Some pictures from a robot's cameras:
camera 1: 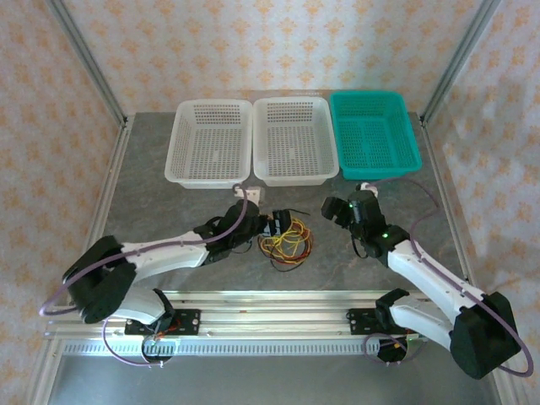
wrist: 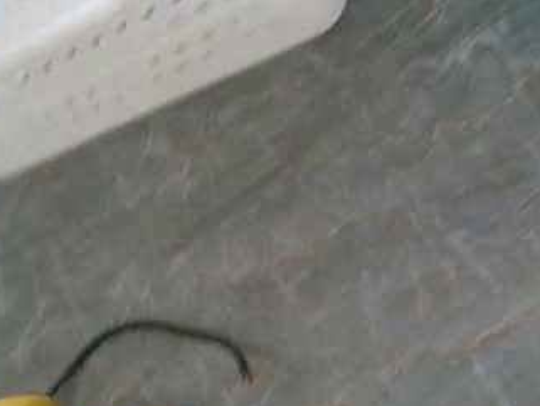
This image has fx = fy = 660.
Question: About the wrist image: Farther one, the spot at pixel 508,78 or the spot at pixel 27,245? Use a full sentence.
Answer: Of the spot at pixel 508,78 and the spot at pixel 27,245, the more distant from the viewpoint is the spot at pixel 27,245.

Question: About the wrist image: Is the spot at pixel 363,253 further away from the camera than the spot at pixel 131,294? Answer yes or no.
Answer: no

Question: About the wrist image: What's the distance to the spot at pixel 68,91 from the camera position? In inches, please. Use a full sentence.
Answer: The distance between the lens and the spot at pixel 68,91 is 9.6 inches.

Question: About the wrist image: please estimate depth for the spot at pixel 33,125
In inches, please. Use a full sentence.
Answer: The z-distance from the camera to the spot at pixel 33,125 is 10.6 inches.

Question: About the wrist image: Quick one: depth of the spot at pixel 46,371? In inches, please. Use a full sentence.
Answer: The distance between the lens and the spot at pixel 46,371 is 11.4 inches.

